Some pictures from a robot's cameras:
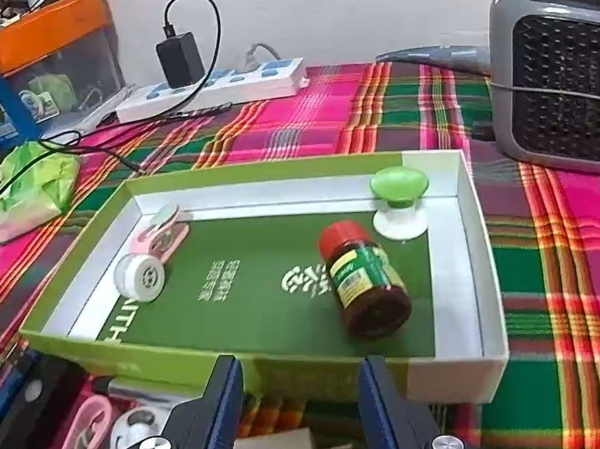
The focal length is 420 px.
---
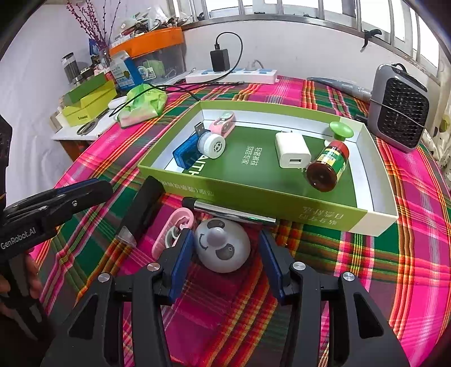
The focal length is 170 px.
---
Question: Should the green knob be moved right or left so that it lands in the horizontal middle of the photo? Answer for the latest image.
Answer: Left.

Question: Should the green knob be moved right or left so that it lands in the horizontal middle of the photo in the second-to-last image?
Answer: Left.

